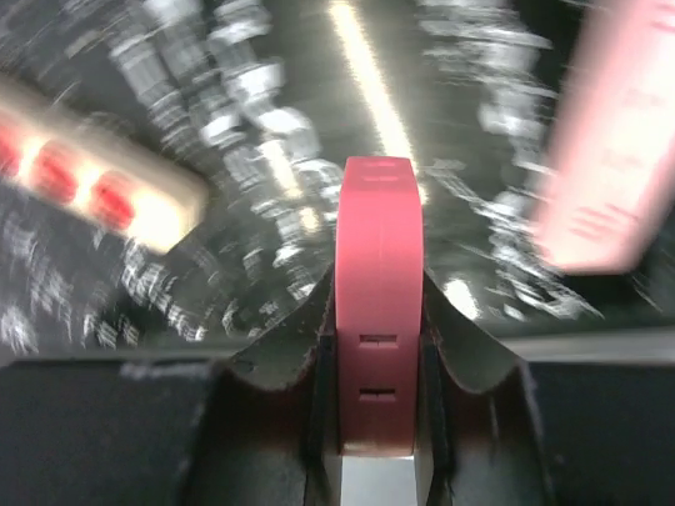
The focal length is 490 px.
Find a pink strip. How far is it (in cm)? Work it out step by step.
Pixel: (380, 219)
Opposite edges: (336, 306), (421, 306)
Size in pixels = 421 − 336 = 85 px
Real size ≈ 1.7 cm
Depth = focal length × real size / size in pixels = 490 × 1.7 / 85 = 9.8 cm
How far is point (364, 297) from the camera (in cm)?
9.6
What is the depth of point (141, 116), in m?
0.322
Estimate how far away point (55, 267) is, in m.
0.456
